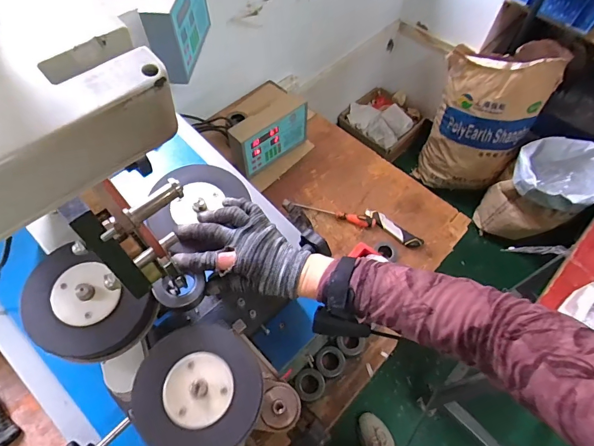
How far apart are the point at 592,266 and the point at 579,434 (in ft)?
2.65

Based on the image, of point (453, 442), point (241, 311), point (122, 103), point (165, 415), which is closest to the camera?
point (122, 103)

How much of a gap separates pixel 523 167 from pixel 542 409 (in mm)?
1378

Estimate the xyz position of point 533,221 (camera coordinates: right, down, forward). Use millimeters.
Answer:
(961, -7, 1544)

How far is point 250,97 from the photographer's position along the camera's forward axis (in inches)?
46.51

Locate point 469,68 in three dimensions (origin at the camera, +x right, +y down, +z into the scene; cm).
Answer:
(62.4, -55.9, 137.3)

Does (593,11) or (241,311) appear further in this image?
(593,11)

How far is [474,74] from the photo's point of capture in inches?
54.41

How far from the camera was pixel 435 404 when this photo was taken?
128.6 centimetres

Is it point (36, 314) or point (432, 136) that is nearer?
point (36, 314)

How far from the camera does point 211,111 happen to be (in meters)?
1.10

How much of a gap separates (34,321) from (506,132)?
62.54 inches

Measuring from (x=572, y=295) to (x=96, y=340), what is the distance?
94.2 centimetres

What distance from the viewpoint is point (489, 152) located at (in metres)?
1.51

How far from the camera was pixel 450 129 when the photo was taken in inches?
61.39

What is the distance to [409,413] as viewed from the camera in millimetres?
1306

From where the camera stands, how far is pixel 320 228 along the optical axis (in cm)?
98.0

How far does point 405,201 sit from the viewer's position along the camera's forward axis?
1.03 meters

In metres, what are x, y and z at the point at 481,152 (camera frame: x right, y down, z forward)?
(0.742, -0.285, 1.527)

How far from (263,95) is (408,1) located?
83.1cm

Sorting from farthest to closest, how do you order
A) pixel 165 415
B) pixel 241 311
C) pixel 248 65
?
pixel 248 65
pixel 241 311
pixel 165 415

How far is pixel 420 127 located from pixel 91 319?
1608mm

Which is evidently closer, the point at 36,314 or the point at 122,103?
the point at 122,103
